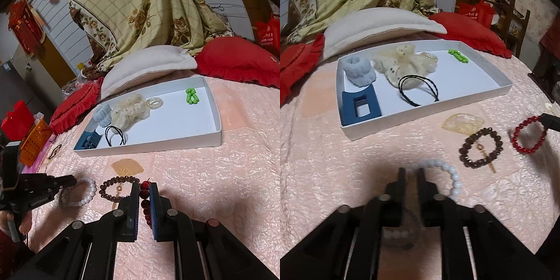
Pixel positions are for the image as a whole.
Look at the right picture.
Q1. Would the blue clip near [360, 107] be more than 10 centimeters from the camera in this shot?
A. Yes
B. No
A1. A

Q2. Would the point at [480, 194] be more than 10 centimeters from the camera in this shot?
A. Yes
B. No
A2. A

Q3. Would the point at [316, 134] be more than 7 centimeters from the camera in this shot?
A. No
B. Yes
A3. B

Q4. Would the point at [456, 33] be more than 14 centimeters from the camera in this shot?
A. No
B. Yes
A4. B

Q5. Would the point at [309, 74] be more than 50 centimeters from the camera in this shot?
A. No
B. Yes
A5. A

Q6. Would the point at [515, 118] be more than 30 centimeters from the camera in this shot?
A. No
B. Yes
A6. A

